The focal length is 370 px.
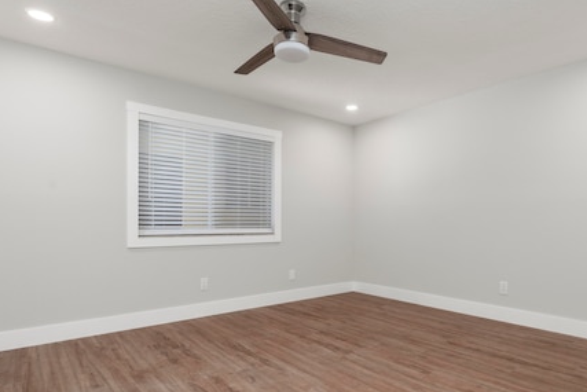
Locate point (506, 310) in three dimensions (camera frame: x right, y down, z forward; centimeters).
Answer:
(230, 123, 360)

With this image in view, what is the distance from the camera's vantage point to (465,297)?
402 centimetres

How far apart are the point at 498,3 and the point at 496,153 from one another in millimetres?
1837

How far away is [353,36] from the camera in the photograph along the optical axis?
3076 millimetres

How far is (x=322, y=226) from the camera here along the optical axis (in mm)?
5404

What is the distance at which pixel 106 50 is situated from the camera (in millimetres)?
3667

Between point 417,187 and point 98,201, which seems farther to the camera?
point 417,187

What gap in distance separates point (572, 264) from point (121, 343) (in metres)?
4.23

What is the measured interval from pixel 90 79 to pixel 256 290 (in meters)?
2.84

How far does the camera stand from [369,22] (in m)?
2.85

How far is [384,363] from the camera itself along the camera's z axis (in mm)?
2630

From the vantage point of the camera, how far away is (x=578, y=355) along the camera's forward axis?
257cm

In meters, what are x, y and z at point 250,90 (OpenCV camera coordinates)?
(-0.45, -1.20, 4.49)

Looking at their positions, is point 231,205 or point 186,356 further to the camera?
point 231,205

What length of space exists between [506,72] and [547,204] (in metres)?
1.40

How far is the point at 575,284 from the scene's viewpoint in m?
3.10

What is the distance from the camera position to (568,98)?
3306mm

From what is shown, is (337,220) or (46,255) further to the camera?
(337,220)

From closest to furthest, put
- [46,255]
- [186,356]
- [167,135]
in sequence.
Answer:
[186,356] → [46,255] → [167,135]

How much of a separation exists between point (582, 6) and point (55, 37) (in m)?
4.08

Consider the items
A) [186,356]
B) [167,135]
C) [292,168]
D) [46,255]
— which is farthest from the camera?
[292,168]

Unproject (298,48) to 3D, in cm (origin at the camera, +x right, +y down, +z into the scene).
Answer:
(6, -94, 247)

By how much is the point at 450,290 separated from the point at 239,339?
2.54 metres
